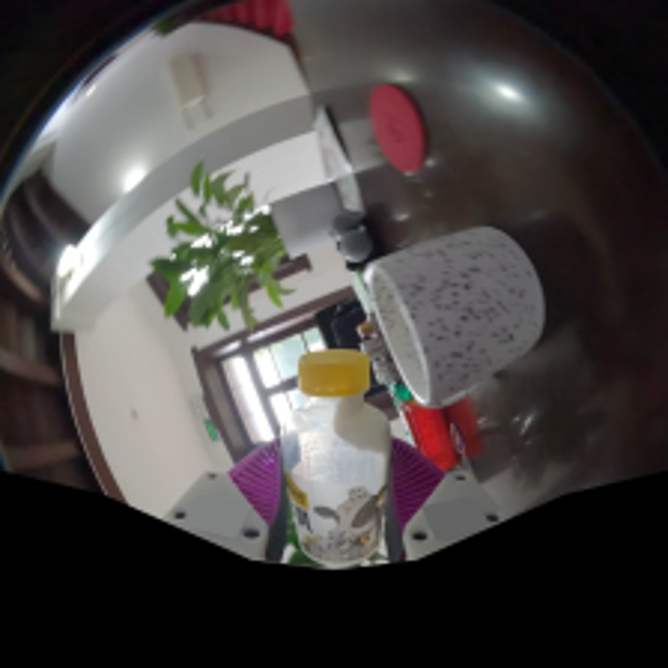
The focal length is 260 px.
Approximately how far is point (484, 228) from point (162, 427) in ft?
11.93

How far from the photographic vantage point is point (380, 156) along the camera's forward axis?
0.782 ft

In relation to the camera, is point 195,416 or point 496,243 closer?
point 496,243

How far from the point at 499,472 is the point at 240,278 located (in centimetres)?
69.3

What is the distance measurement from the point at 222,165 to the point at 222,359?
335.4 centimetres

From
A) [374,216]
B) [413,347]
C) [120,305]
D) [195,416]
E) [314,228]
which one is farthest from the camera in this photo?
[195,416]

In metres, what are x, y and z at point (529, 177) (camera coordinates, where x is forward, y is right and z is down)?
(0.079, 0.093, -0.075)

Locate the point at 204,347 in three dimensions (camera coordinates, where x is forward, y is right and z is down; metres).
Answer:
(3.524, -1.934, 0.211)

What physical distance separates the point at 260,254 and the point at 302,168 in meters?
0.84

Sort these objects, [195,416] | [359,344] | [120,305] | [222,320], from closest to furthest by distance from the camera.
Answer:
[222,320] → [359,344] → [120,305] → [195,416]

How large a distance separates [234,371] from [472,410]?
399.4cm

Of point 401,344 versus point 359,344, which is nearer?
point 401,344

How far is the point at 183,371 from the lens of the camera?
11.488 feet

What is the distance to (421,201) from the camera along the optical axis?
208 millimetres

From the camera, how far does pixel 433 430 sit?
0.39 meters

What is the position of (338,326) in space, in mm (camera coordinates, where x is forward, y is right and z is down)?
(1017, 13, -26)

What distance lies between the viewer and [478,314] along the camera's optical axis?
111 millimetres

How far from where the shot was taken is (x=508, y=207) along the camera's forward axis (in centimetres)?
10.7

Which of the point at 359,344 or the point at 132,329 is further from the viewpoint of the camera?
the point at 132,329

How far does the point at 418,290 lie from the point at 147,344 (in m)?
3.85

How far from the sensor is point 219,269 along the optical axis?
1.966 ft

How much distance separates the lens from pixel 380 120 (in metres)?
0.18

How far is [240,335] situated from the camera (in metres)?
3.56
